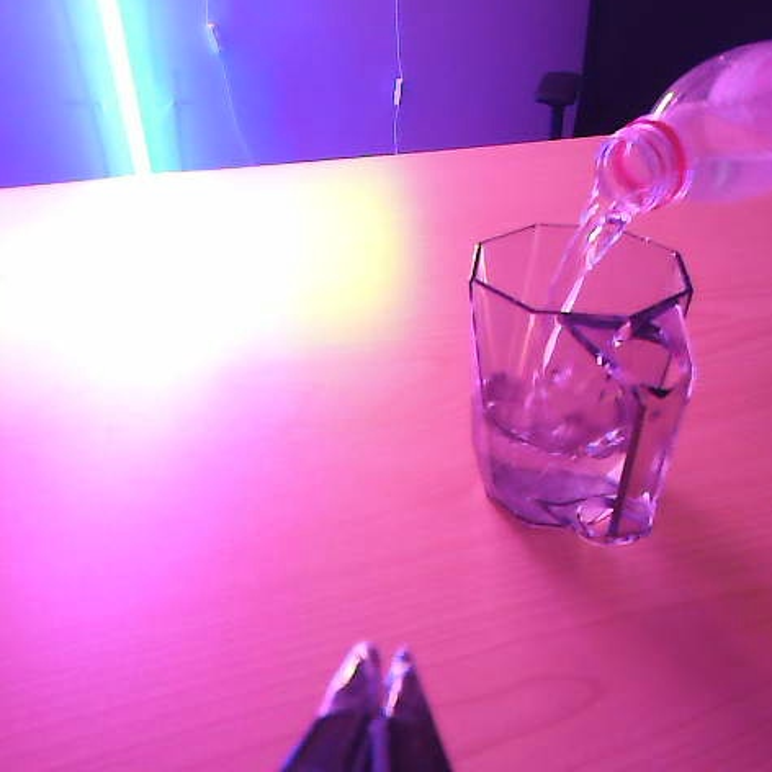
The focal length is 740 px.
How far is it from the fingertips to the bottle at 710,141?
Around 252 mm to the bottle at 710,141.

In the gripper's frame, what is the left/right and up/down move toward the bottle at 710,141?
Move 103 mm to the right and 22 mm up.

